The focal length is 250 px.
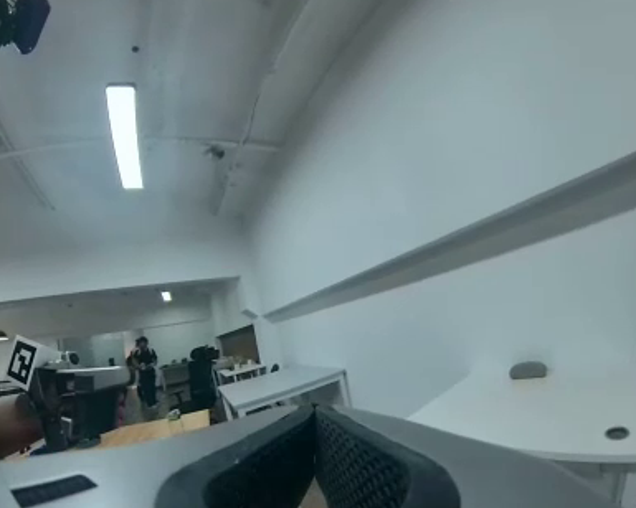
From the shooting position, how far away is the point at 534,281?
3.113 feet

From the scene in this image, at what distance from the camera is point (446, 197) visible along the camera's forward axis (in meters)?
1.18

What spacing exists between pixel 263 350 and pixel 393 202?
10.548ft

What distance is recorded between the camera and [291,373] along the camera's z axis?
2.55m

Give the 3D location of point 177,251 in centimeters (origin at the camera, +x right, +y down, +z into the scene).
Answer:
(-211.9, -7.7, 348.8)

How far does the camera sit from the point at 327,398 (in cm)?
242.2

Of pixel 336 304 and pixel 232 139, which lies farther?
pixel 232 139

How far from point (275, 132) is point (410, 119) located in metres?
1.68

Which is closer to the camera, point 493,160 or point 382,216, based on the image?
point 493,160

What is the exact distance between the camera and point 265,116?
7.682 ft

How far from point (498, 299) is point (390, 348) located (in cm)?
89.0

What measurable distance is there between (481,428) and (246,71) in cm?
290.7

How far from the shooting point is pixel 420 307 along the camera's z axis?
1525mm

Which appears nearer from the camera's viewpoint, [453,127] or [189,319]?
[453,127]

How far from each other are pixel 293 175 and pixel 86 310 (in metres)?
6.72

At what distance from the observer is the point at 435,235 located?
1.24 m

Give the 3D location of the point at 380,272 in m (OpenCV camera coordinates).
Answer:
(0.467, 0.136, 1.815)

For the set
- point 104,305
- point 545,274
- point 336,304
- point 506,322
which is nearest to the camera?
point 545,274

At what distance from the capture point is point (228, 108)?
7.703 ft

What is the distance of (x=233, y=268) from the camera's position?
3.80 m

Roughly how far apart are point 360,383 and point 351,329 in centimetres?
50.9

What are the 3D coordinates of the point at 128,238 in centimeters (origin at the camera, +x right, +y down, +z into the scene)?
(-281.2, -30.5, 319.6)

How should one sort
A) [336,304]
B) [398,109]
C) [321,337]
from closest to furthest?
[398,109], [336,304], [321,337]
